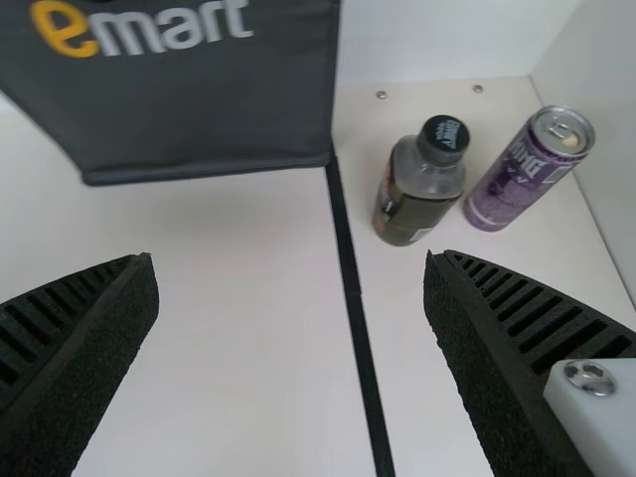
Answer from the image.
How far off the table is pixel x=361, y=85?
0.000 m.

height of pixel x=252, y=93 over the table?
0.122 m.

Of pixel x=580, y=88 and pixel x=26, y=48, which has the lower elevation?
Pixel x=580, y=88.

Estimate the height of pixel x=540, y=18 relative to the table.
0.091 m.

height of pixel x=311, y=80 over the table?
0.130 m.

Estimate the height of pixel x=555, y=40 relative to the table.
0.059 m.

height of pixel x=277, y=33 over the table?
0.185 m.

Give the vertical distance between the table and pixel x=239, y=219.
0.000 m.

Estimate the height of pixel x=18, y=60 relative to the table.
0.180 m.

